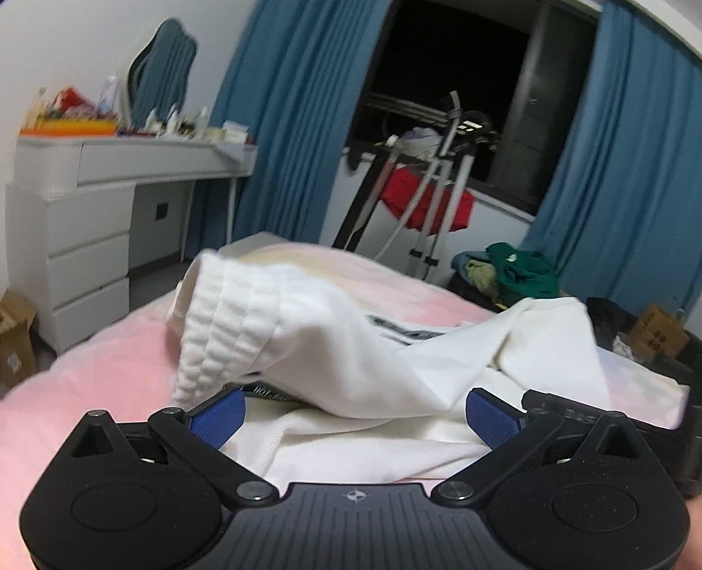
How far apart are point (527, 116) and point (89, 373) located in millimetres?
2240

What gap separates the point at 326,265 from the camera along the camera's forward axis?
0.591m

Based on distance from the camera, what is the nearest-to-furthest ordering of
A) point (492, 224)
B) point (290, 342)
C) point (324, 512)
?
point (324, 512), point (290, 342), point (492, 224)

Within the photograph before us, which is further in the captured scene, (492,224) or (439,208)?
(492,224)

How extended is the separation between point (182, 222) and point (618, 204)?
8.716 feet

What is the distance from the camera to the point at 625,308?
1588mm

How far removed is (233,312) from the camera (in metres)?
0.169

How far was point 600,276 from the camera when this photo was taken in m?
1.589

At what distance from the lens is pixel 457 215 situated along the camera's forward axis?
1506 mm

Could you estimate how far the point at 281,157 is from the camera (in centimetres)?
193.3

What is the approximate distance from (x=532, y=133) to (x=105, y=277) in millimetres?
2289

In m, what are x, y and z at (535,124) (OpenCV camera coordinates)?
(1.101, -0.994, 1.689)

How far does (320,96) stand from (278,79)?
12.29 inches

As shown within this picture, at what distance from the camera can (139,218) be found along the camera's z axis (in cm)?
162.3

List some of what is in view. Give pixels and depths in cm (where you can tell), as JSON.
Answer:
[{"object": "window", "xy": [445, 70]}, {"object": "bed", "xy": [100, 370], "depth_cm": 23.8}, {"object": "white sweatshirt", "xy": [335, 328], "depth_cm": 19.6}]

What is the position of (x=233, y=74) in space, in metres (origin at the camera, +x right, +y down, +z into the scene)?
(-0.757, -1.360, 1.802)

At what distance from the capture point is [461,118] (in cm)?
117.7

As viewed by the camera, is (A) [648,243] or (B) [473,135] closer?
(B) [473,135]
